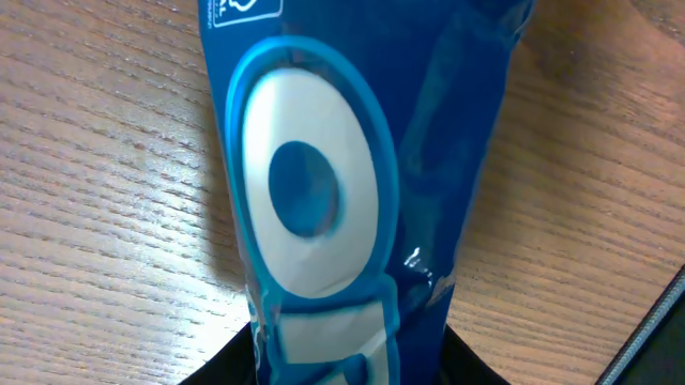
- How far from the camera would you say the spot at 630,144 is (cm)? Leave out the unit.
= 9.1
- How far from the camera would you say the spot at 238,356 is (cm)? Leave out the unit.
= 6.3
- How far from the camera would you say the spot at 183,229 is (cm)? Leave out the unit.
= 8.5
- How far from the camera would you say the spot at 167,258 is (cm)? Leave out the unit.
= 8.7
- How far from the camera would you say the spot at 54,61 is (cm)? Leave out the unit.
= 6.9
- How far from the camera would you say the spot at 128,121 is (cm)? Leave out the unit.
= 7.5
